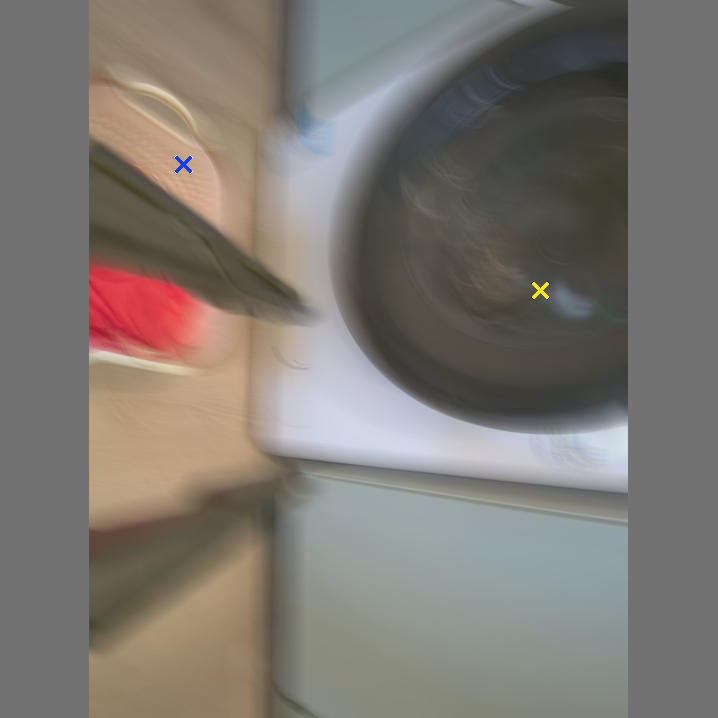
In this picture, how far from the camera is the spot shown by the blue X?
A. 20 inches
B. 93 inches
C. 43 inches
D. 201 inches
A
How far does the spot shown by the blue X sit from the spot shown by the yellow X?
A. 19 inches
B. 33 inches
A
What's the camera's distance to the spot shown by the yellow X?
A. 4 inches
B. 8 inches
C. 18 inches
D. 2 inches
C
